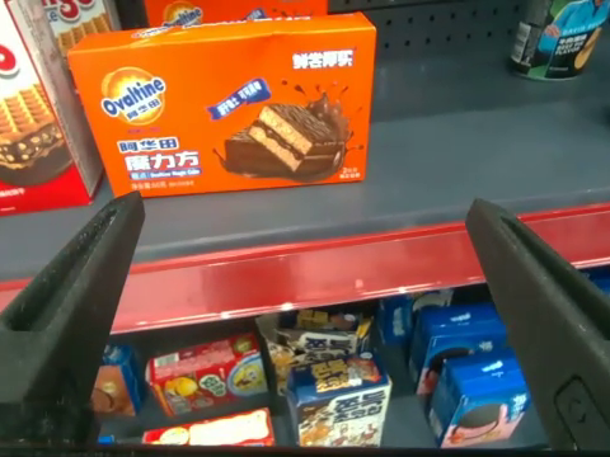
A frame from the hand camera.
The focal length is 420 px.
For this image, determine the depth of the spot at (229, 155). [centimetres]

Close to 27.0 centimetres.

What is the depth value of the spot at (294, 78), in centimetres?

Its depth is about 24.4 centimetres.

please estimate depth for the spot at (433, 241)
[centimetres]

Around 25.9 centimetres.

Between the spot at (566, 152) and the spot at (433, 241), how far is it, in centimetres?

It comes to 14.5 centimetres.

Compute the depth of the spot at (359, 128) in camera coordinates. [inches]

Its depth is about 10.6 inches.

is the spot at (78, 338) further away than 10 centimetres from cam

no

